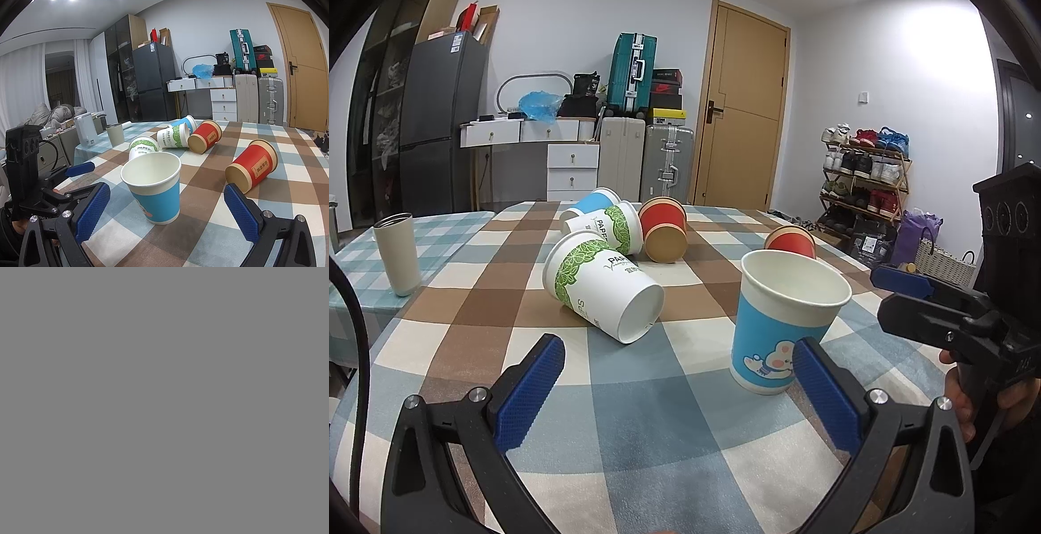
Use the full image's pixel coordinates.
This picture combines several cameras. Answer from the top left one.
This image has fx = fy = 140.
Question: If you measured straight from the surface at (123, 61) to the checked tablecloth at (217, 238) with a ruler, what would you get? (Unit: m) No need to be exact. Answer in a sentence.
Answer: The estimated distance from the checked tablecloth at (217, 238) to the surface at (123, 61) is 3.79 meters.

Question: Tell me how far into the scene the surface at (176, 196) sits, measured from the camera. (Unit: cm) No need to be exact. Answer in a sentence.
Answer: The range from the camera to the surface at (176, 196) is 16 centimeters.

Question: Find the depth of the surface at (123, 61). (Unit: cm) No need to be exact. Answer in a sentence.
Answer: From the lens, the surface at (123, 61) is about 313 centimeters away.

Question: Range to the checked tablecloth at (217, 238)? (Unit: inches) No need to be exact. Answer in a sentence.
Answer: In camera coordinates, the checked tablecloth at (217, 238) has a depth of 5 inches.

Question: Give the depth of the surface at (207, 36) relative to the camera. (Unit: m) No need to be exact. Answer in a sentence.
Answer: The z-distance from the camera to the surface at (207, 36) is 2.28 meters.

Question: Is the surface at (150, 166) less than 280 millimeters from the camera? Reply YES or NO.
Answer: YES

